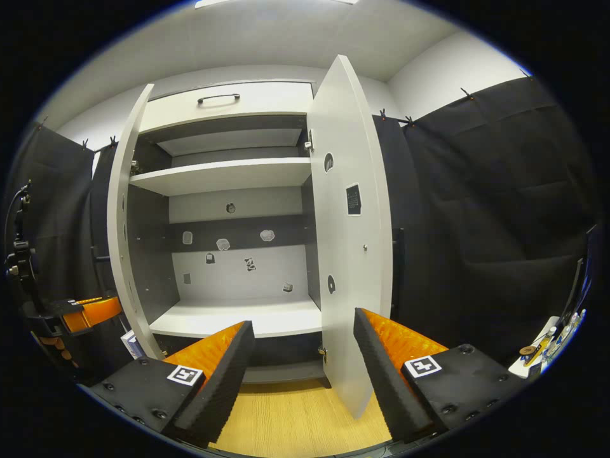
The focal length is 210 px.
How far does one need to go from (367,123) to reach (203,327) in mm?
620

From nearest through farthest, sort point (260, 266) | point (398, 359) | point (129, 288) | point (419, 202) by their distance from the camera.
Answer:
point (398, 359), point (129, 288), point (260, 266), point (419, 202)

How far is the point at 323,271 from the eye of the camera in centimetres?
43.2

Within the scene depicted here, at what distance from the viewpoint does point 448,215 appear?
952mm

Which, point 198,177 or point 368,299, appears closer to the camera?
point 368,299

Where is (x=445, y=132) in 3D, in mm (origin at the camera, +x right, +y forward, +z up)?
(828, 850, 644)

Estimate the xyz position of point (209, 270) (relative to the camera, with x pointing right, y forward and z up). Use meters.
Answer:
(-0.355, 0.683, -0.175)

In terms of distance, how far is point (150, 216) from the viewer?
512 mm

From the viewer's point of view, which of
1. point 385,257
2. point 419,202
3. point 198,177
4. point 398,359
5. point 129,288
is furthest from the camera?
point 419,202

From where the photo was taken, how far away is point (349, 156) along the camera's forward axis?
25.8 cm

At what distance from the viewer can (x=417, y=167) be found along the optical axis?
3.600 feet

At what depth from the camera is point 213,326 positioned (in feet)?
1.518

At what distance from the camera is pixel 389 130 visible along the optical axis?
3.462 ft

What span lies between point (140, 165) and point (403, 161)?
1.272 meters

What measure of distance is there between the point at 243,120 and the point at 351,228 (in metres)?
0.437

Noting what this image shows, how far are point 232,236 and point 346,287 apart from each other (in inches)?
20.83

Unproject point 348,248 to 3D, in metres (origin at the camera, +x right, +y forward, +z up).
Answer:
(0.064, 0.293, -0.032)

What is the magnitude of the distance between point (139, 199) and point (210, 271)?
394 mm

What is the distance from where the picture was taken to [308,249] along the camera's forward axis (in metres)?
0.683

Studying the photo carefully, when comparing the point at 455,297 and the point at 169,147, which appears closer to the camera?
the point at 169,147

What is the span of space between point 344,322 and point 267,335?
23.9 cm

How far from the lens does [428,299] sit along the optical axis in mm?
1032

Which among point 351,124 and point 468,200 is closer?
point 351,124
